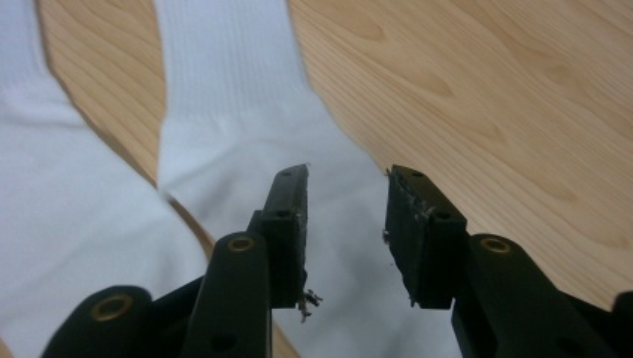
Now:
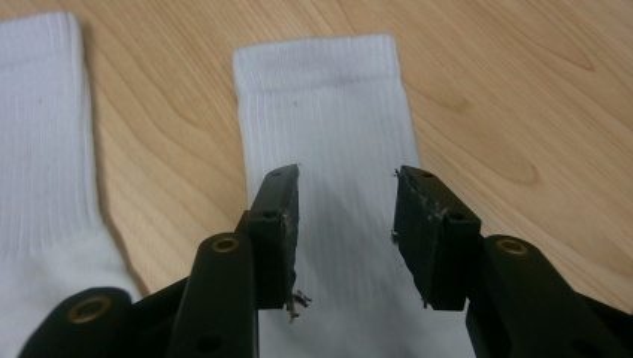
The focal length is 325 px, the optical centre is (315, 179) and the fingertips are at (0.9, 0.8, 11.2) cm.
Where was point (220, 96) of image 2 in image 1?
out of view
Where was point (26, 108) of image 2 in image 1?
out of view
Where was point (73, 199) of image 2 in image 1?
[24, 56]
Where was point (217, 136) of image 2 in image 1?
[137, 14]
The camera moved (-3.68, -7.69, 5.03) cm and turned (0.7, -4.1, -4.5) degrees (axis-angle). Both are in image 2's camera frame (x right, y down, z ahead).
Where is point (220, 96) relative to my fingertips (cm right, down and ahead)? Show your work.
Same point in image 1: out of view, so can't triangulate
Depth ≈ 13.8 cm
Right of the camera = (x - centre x) * depth / focal length = (220 - 315) * 13.8 / 325 = -4.0 cm
Down from the camera = (y - centre y) * depth / focal length = (96 - 179) * 13.8 / 325 = -3.5 cm
Offset = (right, down, depth) - fingertips = (-4.0, -3.5, 13.8) - (0.9, 0.8, 11.2) = (-4.9, -4.3, 2.6) cm
Would closing now pinch that exact spot? no
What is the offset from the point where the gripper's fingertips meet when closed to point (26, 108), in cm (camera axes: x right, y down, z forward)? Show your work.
Same point in image 1: out of view, so can't triangulate
Depth ≈ 12.9 cm
Right of the camera ≈ -11.6 cm
Down from the camera ≈ -2.9 cm
Offset = (right, down, depth) - fingertips = (-11.6, -2.9, 12.9) - (0.9, 0.8, 11.2) = (-12.5, -3.7, 1.7) cm
Would closing now pinch that exact spot? no
